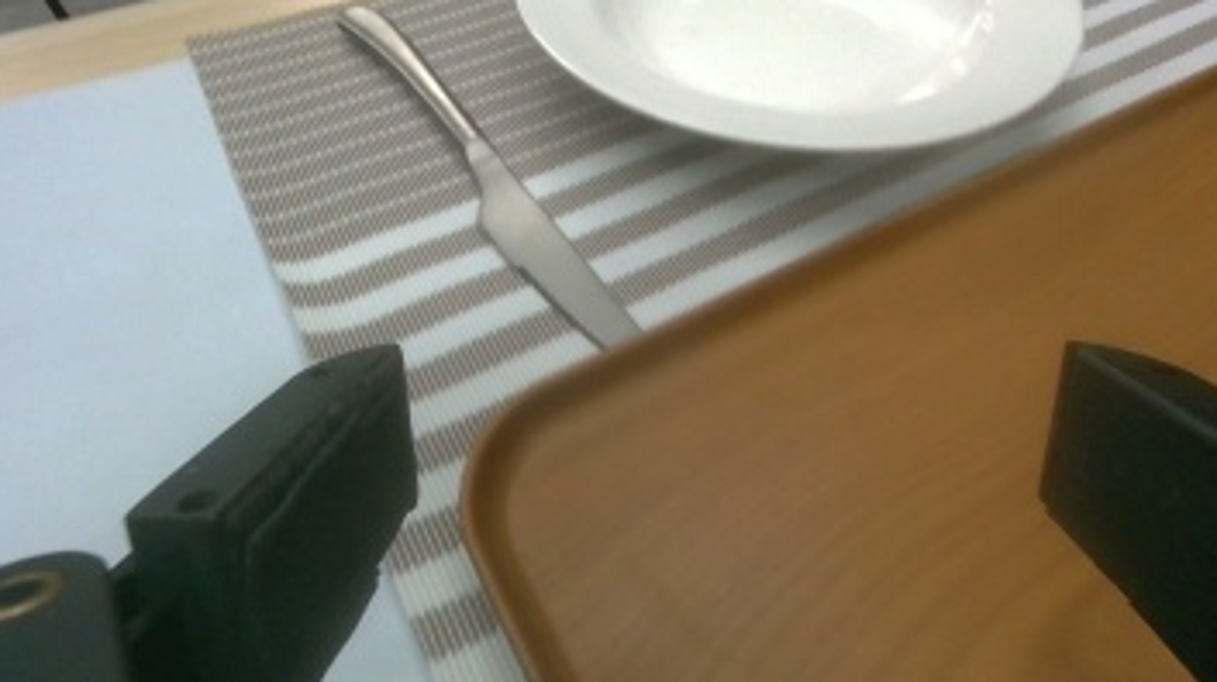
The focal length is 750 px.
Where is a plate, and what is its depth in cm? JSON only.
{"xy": [805, 32], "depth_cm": 30.8}
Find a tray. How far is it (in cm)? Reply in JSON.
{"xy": [784, 570], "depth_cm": 17.5}
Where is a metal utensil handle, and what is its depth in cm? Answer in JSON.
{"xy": [363, 22], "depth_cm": 30.7}
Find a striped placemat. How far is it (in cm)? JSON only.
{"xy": [687, 211], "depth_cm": 25.1}
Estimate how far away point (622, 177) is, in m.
0.261
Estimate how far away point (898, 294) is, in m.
0.225
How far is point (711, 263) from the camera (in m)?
0.238
